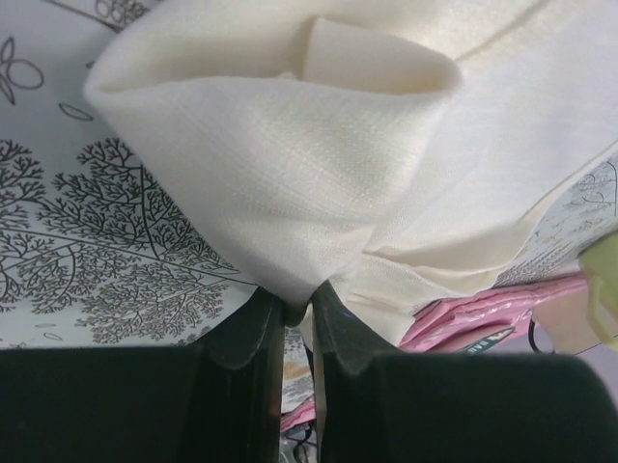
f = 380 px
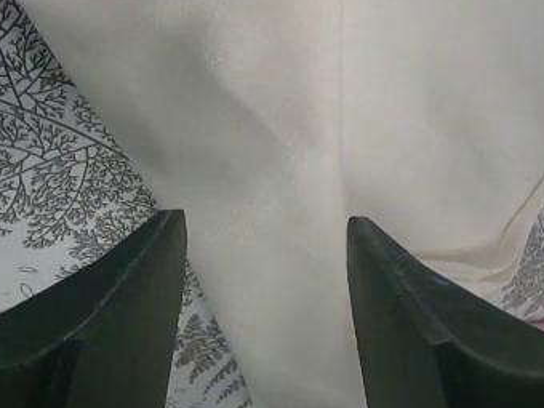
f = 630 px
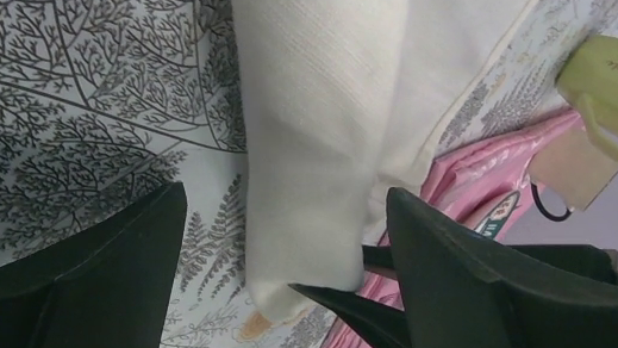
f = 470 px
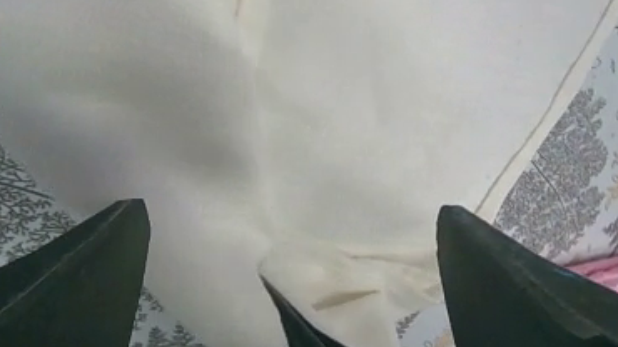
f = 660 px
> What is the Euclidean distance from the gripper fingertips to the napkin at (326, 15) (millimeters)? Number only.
73
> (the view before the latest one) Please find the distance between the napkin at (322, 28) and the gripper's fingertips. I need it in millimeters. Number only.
56
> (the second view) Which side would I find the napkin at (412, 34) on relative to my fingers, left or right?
right
